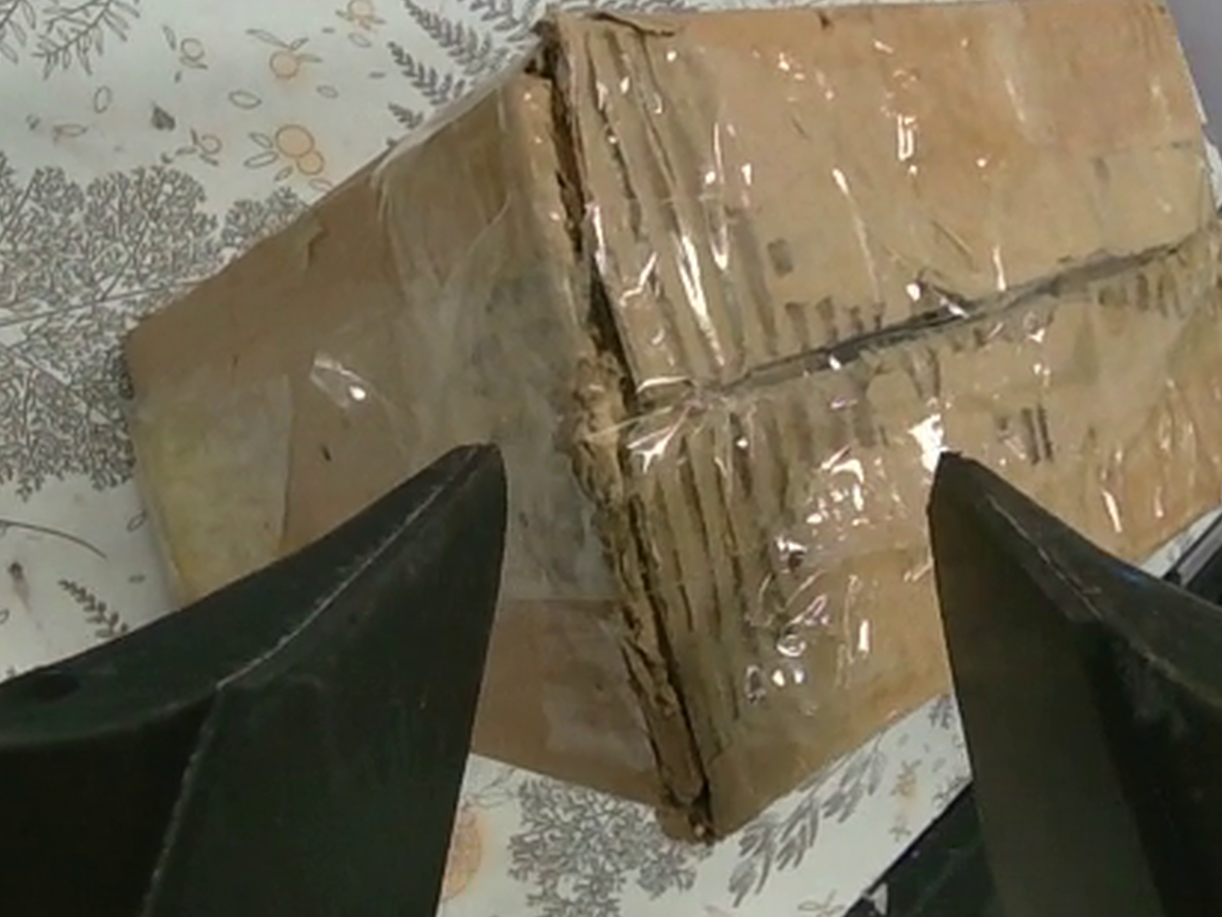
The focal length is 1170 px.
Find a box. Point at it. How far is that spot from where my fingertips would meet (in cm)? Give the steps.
Where the fingertips would meet: pixel (716, 478), depth ~ 14.9 cm
Box: pixel (734, 265), depth ~ 15.5 cm
Forward = object depth - fingertip depth = 15.5 - 14.9 = 0.6 cm
Right of the fingertips ~ 0.2 cm
Down from the fingertips ~ -2.8 cm
Distance = sqrt(forward**2 + right**2 + down**2) = sqrt(0.6**2 + 0.2**2 + (-2.8)**2) = 2.9 cm
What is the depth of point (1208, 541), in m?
0.631
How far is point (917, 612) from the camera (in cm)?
16.8
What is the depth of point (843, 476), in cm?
16.3
